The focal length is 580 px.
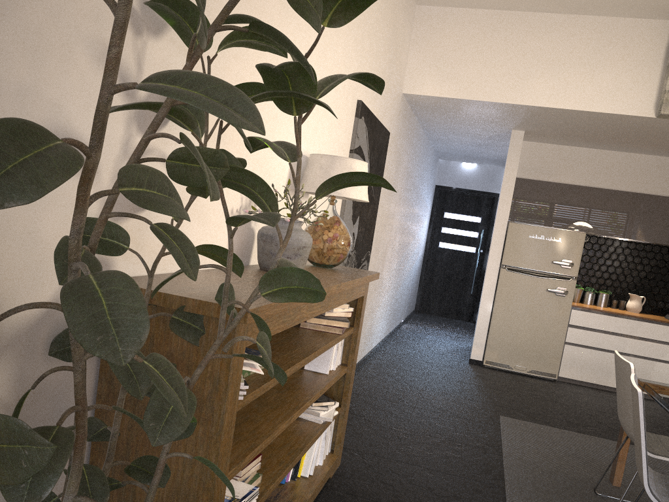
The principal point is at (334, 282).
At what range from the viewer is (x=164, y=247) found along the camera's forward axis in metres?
1.62

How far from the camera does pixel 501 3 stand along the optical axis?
5.16 meters

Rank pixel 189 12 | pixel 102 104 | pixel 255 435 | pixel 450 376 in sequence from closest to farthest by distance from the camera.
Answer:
pixel 102 104 < pixel 189 12 < pixel 255 435 < pixel 450 376

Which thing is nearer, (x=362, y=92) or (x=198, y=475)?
(x=198, y=475)

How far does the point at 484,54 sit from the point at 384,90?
125 centimetres

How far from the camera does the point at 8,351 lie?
135 cm

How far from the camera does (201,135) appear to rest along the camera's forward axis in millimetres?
1736

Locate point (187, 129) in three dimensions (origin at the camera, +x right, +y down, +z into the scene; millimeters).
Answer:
(-301, -315, 1186)

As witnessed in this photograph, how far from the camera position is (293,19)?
8.72 feet

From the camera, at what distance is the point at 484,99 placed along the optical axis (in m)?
5.40

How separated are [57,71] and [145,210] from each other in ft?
1.71

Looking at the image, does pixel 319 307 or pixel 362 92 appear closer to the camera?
pixel 319 307

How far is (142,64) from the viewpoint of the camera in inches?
64.9

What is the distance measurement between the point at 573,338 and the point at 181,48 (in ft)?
19.2

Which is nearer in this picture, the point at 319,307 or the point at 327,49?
the point at 319,307

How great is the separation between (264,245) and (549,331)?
4.92 meters

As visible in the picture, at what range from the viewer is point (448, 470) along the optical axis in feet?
11.9

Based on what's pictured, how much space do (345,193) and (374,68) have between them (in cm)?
181

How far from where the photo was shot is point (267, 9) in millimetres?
2373

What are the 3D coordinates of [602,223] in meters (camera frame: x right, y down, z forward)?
(3.07, -0.67, 6.62)

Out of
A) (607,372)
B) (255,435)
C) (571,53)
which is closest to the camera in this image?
(255,435)

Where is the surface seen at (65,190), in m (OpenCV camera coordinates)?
(-0.67, -0.23, 1.44)

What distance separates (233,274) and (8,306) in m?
0.94
